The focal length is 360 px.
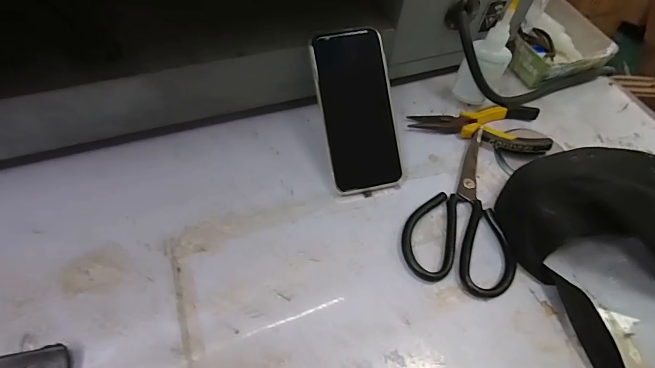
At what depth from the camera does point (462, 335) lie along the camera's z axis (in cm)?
31.2

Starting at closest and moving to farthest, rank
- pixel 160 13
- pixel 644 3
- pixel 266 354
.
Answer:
pixel 266 354 < pixel 160 13 < pixel 644 3

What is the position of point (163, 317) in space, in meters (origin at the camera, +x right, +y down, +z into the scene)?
(-0.138, 0.112, 0.307)

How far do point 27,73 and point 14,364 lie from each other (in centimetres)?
28.8

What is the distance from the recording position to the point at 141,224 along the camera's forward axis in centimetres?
35.4

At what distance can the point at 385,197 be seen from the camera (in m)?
0.38

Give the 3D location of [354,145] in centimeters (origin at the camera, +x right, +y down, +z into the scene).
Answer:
(2.9, -4.1, 38.3)

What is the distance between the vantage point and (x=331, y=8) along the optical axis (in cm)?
52.3

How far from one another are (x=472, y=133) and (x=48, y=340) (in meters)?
0.45

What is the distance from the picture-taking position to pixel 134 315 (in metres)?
0.31

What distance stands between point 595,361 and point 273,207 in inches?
11.97

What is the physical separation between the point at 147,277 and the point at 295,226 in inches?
5.45

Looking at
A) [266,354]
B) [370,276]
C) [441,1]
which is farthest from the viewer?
[441,1]

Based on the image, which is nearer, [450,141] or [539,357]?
[539,357]

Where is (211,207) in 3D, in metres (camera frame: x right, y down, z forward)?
(-0.116, 0.024, 0.366)

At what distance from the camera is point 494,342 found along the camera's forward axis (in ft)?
1.02

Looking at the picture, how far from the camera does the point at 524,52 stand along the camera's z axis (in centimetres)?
47.6

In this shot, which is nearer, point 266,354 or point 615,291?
point 266,354

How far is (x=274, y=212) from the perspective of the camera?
0.36 meters

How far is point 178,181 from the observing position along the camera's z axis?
15.09 inches

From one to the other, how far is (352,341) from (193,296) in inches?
5.55

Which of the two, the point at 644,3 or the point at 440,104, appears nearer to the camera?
the point at 440,104

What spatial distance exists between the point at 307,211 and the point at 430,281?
134mm
